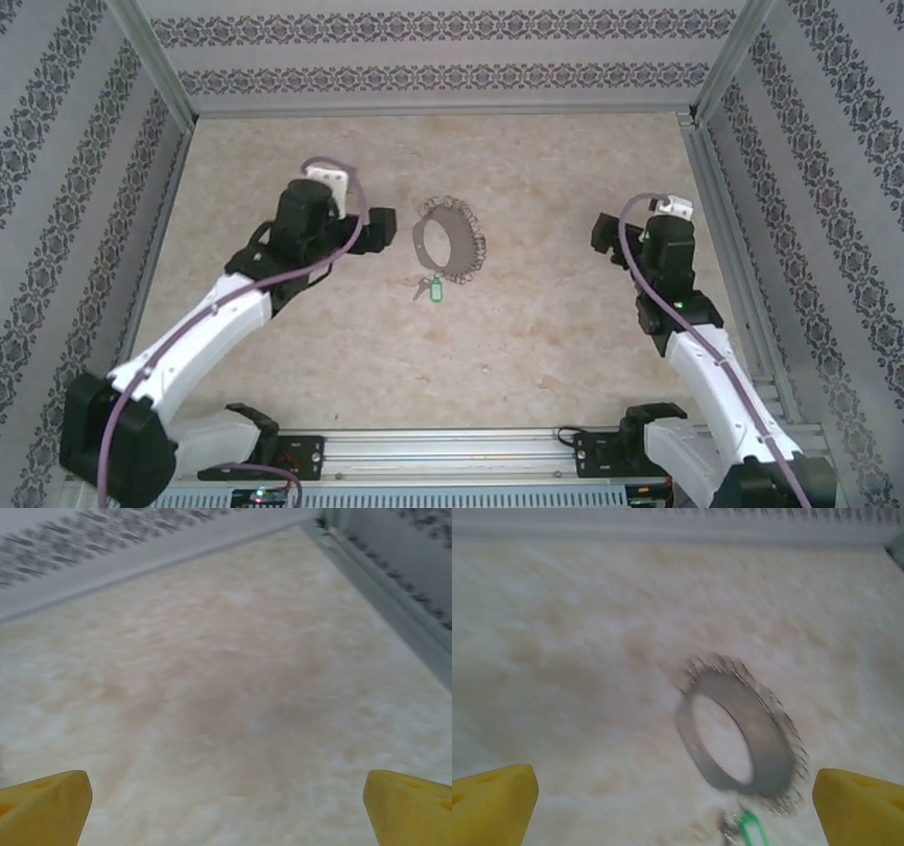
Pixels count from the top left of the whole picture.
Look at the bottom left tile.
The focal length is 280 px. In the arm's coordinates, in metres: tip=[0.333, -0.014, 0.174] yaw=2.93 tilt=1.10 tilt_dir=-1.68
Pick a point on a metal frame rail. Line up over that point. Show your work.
Metal frame rail: pixel (396, 600)
Where the gripper would land: (267, 841)
Gap right in the image ≈ 0.197 m
Gap up in the image ≈ 0.278 m
Image right, in the arm's axes = (cos(yaw), sin(yaw)) = (cos(2.93), sin(2.93)) = (-0.978, 0.210)
Image up, in the arm's axes = (-sin(yaw), cos(yaw)) = (-0.210, -0.978)
Move = gap right × image right + gap up × image up = 0.197 × (-0.978, 0.210) + 0.278 × (-0.210, -0.978) = (-0.251, -0.231) m
Goal = tip + move = (0.333, -0.014) + (-0.251, -0.231) = (0.082, -0.245) m
Distance to move = √((-0.251)² + (-0.231)²) = 0.341 m
Lined up before the move (within 0.02 m)? 0.341 ≥ 0.02, so no
